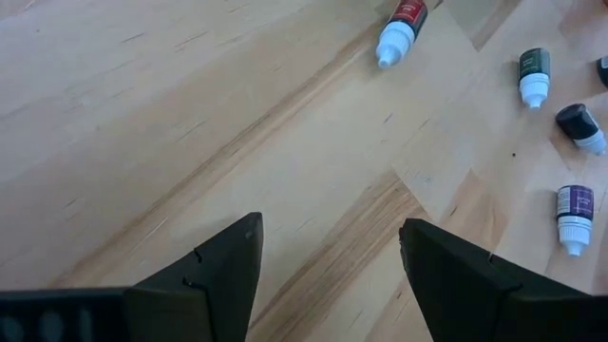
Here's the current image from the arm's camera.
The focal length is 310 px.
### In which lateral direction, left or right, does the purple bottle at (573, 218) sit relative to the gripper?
right

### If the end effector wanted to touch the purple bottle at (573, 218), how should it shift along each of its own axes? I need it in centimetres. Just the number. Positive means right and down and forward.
(16.8, 4.2, 8.6)

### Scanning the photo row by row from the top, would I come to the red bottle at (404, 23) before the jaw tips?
Yes.

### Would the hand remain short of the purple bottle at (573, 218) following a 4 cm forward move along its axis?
Yes.

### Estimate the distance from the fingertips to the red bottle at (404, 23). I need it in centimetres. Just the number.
12.3

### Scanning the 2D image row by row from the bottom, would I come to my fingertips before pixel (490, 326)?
No.

